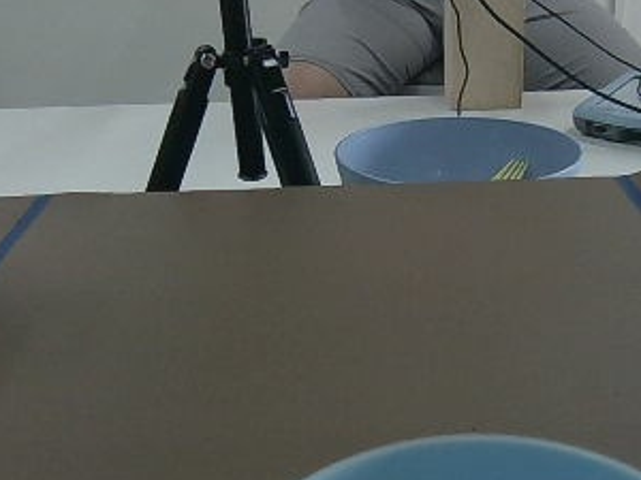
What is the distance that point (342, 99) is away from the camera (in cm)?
135.2

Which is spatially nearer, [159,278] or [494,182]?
[159,278]

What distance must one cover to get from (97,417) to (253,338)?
0.299 ft

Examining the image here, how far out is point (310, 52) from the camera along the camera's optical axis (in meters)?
1.436

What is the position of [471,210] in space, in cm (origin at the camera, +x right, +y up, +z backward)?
(9.7, 2.0, -63.9)

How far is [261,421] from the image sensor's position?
0.418m

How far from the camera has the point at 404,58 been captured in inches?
60.26

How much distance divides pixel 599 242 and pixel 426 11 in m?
1.065

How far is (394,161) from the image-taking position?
0.847 m

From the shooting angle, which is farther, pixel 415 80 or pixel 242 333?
pixel 415 80

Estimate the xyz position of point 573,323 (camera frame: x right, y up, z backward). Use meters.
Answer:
(0.126, -0.041, -0.484)

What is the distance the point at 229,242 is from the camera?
0.609m

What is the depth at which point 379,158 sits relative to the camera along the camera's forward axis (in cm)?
83.7

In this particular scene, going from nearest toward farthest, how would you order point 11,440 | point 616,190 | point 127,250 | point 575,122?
1. point 11,440
2. point 127,250
3. point 616,190
4. point 575,122

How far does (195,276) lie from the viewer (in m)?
0.563

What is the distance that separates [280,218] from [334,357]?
19.0 centimetres

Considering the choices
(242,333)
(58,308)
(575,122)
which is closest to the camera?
(242,333)

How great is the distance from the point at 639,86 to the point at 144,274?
2.748 feet

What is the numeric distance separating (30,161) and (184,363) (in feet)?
2.386

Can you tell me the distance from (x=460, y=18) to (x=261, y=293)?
780 mm

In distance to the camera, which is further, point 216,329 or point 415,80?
point 415,80

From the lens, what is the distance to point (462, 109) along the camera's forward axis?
127.4 centimetres

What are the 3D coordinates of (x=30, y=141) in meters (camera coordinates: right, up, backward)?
(-0.340, 0.115, -1.214)
